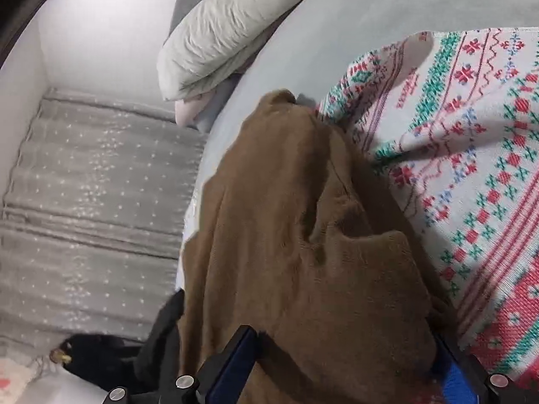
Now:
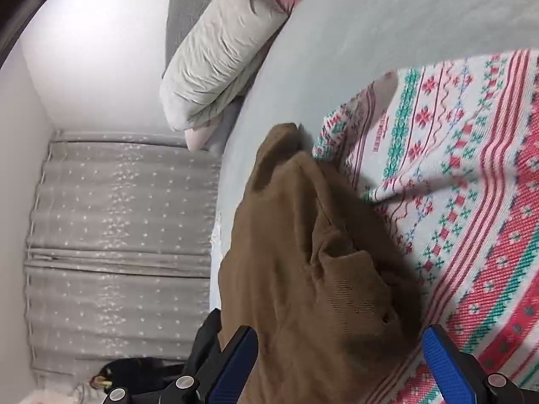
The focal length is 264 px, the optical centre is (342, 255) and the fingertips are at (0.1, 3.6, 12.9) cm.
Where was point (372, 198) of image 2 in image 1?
[395, 148]
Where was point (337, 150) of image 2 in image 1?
[350, 106]
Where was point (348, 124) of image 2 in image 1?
[372, 76]
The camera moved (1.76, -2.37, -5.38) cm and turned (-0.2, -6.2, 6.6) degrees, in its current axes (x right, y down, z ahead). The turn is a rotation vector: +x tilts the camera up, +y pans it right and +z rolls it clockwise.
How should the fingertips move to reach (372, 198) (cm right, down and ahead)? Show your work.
Match in image 1: (395, 148)
Lens distortion: too large to triangulate
Estimated depth ~ 20.1 cm
Right of the camera ~ 2.3 cm
Down from the camera ~ -4.5 cm
From the fingertips = (right, down, depth) - fingertips = (2.3, -4.5, 20.1) - (0.1, 3.6, 12.9) = (2.2, -8.1, 7.2) cm
Would closing now pinch that exact spot? no
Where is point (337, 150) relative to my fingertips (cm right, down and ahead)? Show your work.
Match in image 1: (350, 106)
Lens distortion: too large to triangulate
Estimated depth ~ 24.9 cm
Right of the camera ~ -0.5 cm
Down from the camera ~ -10.6 cm
From the fingertips = (right, down, depth) - fingertips = (-0.5, -10.6, 24.9) - (0.1, 3.6, 12.9) = (-0.6, -14.2, 12.0) cm
Would closing now pinch that exact spot? no
